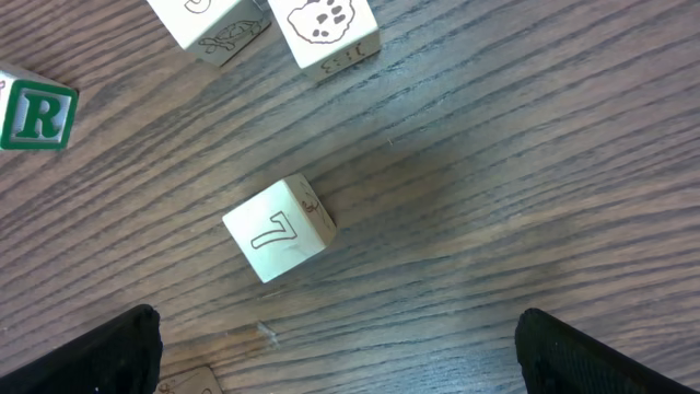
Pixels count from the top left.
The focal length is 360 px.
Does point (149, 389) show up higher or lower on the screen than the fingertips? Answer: Lower
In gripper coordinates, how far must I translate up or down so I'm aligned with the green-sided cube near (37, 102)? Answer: Up by 4.6 cm
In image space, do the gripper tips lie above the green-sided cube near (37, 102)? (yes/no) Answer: No
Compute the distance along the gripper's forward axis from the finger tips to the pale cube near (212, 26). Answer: Approximately 6.6 cm
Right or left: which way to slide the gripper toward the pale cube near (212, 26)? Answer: Left
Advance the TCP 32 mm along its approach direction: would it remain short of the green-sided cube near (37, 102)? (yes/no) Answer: Yes
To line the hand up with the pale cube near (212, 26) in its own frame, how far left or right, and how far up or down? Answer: Left by 4.8 cm and up by 7.4 cm
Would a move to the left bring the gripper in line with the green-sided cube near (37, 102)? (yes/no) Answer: Yes
